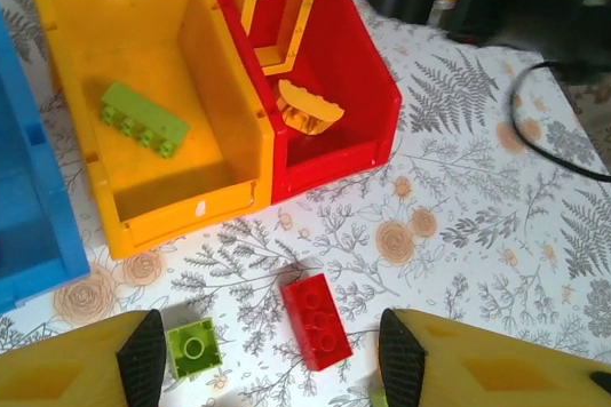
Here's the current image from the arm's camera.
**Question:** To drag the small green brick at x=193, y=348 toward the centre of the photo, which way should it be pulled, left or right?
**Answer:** right

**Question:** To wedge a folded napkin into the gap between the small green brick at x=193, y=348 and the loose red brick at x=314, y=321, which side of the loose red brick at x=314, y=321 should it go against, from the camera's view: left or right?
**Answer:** left

